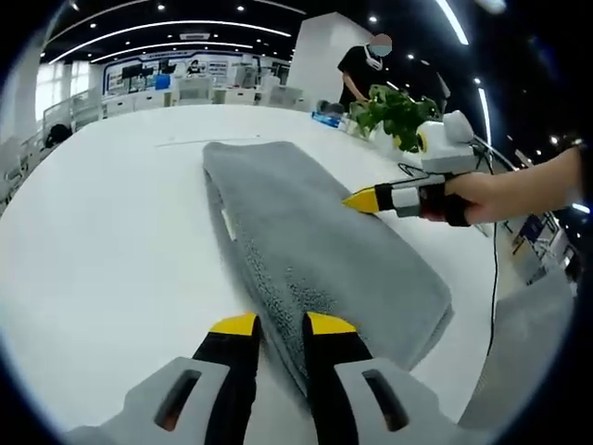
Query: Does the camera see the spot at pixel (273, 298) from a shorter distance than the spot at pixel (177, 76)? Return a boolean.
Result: true
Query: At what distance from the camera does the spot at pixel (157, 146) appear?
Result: approximately 30.3 centimetres
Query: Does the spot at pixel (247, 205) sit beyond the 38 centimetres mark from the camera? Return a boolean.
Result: false
